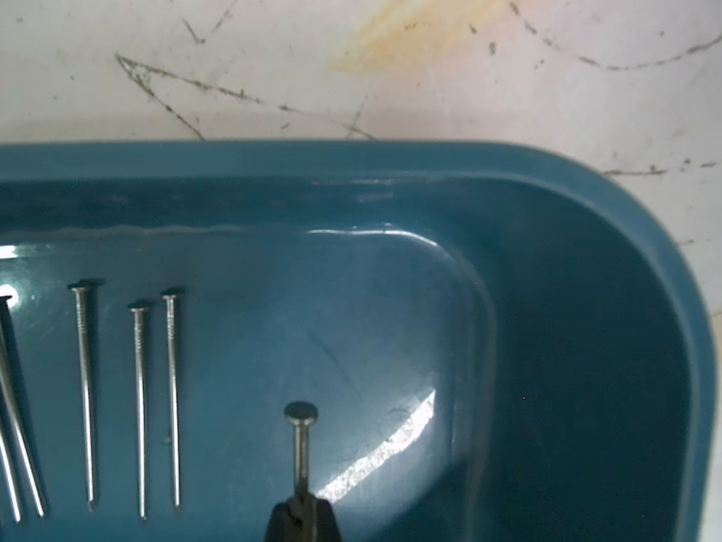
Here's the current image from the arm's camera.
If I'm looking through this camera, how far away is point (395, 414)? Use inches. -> 5.9 in.
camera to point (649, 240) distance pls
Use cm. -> 8.3 cm.
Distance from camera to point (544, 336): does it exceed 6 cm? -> Yes.
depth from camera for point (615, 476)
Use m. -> 0.108 m.
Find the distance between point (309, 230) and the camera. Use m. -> 0.132 m.
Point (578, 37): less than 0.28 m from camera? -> Yes.
